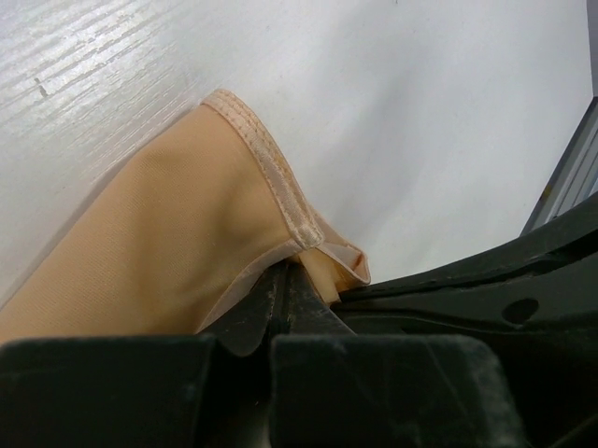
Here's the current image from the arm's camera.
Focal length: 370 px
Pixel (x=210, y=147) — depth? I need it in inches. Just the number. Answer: 4.4
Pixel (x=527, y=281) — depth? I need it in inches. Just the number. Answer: 3.6
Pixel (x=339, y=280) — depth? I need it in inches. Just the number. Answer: 5.7
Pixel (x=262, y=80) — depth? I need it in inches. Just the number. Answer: 5.6
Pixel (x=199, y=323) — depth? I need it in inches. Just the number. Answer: 4.8
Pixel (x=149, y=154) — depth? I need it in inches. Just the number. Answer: 4.3
